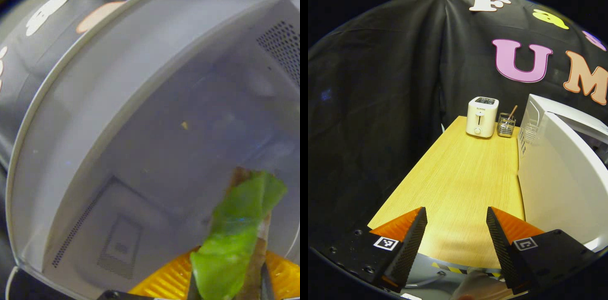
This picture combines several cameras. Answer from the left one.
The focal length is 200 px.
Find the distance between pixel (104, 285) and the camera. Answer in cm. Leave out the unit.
16.5
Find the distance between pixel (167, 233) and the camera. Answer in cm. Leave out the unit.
31.4
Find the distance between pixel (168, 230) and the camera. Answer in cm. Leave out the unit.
32.0
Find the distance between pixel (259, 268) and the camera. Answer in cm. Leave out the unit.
7.9
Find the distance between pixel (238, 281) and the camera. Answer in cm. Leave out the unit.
6.9
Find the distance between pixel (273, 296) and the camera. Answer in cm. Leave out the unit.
4.8
